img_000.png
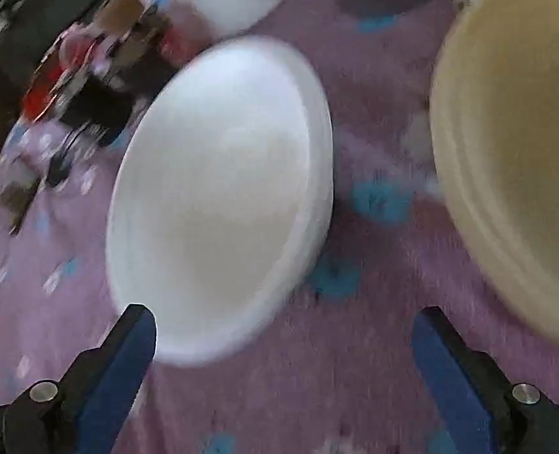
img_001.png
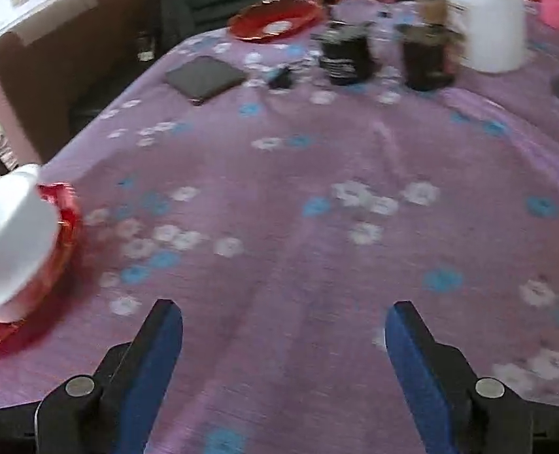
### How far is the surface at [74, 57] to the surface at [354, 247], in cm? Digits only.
148.7

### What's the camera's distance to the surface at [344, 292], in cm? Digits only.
23.7

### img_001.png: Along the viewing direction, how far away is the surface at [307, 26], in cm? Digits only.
57.0

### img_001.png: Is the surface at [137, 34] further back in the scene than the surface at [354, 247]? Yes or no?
yes

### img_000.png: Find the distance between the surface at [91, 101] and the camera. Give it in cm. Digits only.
29.4

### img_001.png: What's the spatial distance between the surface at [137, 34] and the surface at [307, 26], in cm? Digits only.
133.3

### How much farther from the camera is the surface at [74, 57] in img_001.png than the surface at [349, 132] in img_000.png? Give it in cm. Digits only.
112.0

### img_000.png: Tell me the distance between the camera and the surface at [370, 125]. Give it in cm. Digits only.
17.3

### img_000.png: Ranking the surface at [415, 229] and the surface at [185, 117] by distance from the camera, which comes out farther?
surface at [185, 117]

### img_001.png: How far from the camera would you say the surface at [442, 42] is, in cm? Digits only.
33.2

